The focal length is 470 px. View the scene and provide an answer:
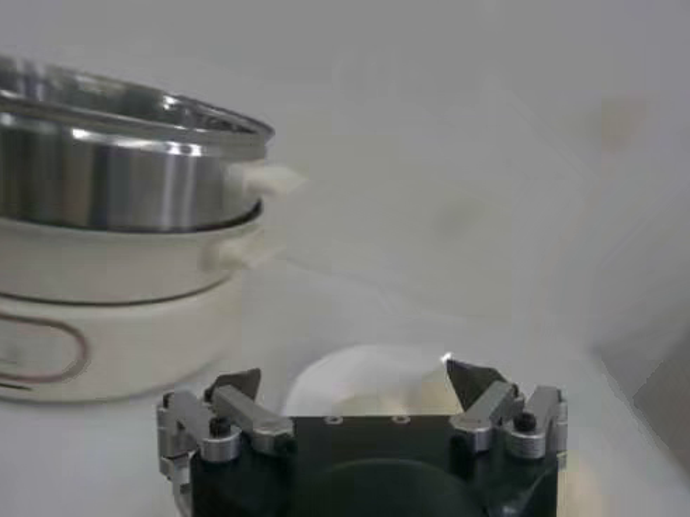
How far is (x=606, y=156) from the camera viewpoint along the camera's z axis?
614mm

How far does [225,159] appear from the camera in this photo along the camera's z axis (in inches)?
12.08

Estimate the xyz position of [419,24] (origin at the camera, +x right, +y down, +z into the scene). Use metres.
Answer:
(0.096, -0.303, 0.607)

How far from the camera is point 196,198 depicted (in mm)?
299

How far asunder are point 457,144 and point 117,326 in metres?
0.49

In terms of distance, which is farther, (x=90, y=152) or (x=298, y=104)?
(x=298, y=104)

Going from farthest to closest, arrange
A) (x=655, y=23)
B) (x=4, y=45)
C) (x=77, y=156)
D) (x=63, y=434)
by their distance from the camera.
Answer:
(x=4, y=45) → (x=655, y=23) → (x=63, y=434) → (x=77, y=156)

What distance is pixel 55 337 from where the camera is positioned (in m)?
0.29

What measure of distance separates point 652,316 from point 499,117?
36.2cm

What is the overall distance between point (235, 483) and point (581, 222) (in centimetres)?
63.1

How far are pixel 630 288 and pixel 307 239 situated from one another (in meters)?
0.47

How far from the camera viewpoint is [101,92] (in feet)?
1.47

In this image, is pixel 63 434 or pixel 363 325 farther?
pixel 363 325

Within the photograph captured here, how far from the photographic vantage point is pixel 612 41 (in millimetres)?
575

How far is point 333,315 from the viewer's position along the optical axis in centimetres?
63.6

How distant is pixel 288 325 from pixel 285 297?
0.07 meters

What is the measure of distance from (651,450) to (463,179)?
402 mm

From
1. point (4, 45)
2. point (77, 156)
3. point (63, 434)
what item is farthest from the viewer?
point (4, 45)

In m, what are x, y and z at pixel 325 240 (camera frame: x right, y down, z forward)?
(-0.030, -0.026, 0.702)

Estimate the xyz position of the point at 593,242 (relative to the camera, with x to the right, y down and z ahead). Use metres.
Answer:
(0.344, -0.022, 0.649)

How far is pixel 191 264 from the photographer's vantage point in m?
0.32

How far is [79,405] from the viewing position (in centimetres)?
33.0

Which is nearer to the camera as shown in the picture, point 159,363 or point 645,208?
point 159,363
